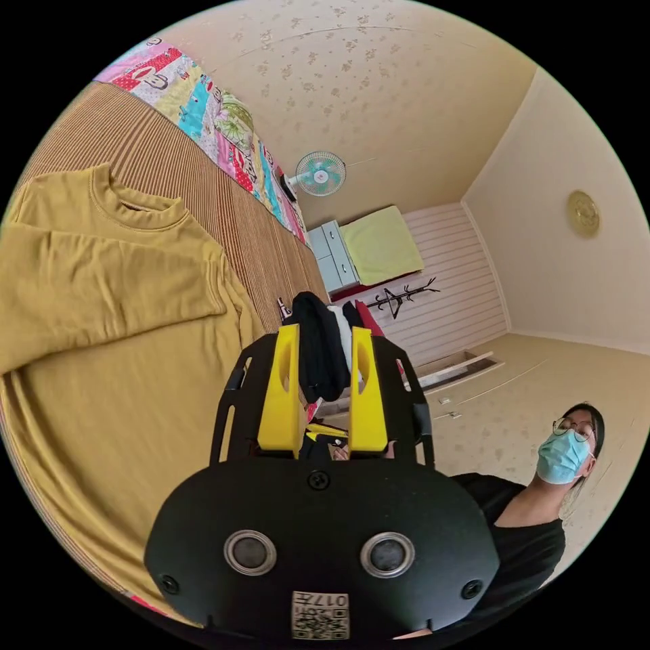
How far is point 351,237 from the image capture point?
2.381m

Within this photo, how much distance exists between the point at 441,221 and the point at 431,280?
1.096m

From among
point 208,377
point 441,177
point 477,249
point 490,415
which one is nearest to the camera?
point 208,377

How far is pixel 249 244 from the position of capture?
574 millimetres

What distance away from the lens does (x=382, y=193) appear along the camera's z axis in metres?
1.997

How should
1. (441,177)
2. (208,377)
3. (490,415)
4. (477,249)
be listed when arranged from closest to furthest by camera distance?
(208,377)
(490,415)
(441,177)
(477,249)

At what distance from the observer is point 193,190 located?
340 millimetres

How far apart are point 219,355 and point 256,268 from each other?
1.179 feet

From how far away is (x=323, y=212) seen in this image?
2107mm

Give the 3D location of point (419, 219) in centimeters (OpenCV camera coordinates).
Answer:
(147.8, -181.0, 256.8)

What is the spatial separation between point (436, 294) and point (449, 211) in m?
1.527

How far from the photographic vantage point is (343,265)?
2298 mm

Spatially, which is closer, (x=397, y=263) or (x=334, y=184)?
(x=334, y=184)

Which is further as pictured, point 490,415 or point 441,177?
point 441,177

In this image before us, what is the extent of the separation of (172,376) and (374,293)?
262.3 centimetres

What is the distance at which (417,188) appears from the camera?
1976 mm

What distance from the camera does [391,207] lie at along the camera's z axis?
2.254m

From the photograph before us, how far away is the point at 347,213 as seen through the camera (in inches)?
89.42

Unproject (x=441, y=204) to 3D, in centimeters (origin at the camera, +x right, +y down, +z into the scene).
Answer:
(192.5, -214.8, 246.5)

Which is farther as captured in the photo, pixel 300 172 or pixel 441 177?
pixel 441 177

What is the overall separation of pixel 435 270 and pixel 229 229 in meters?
2.941

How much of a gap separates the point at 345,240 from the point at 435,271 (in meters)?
1.460

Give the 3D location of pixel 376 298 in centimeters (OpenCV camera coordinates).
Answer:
(68.3, -47.2, 259.2)
